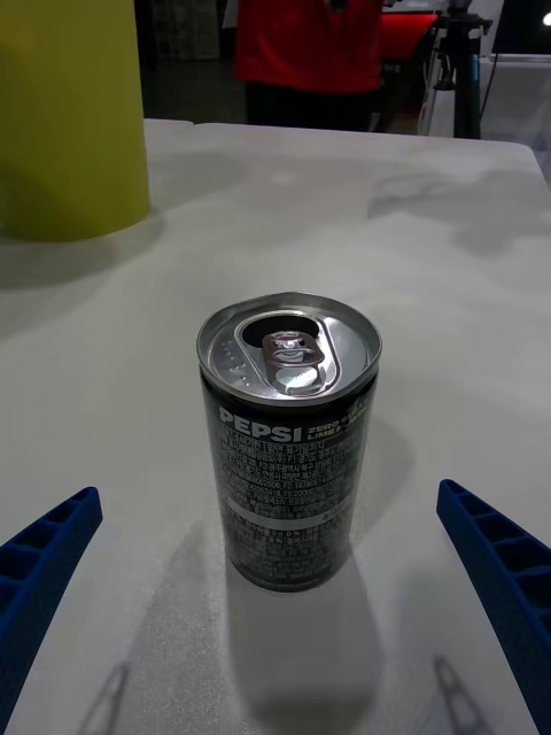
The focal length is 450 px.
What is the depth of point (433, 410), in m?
0.254
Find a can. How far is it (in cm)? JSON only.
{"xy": [287, 404], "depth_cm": 11.3}
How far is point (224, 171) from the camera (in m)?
0.625
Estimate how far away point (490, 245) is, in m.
0.429
